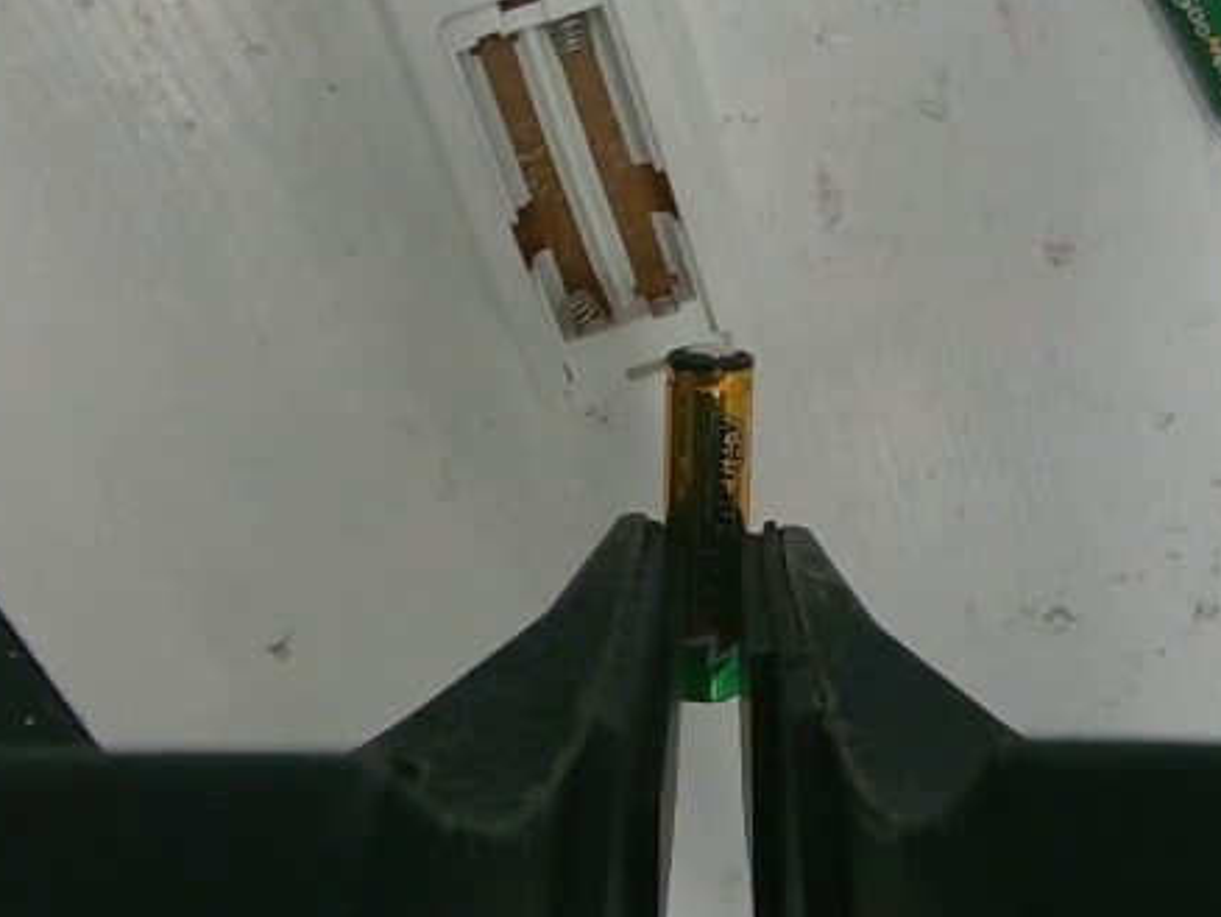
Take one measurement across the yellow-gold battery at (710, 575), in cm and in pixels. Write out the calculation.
True span ≈ 4.2 cm
Edges: (710, 347), (710, 700)
Span in pixels = 700 − 347 = 353 px
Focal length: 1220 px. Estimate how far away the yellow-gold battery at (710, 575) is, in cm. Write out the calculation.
Distance = focal length × true span / span in pixels = 1220 × 4.2 / 353 = 14.5 cm
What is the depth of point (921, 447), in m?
0.227
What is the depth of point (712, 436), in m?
0.137
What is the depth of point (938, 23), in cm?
19.8
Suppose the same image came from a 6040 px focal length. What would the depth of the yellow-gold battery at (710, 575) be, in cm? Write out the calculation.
Distance = focal length × true span / span in pixels = 6040 × 4.2 / 353 = 71.9 cm
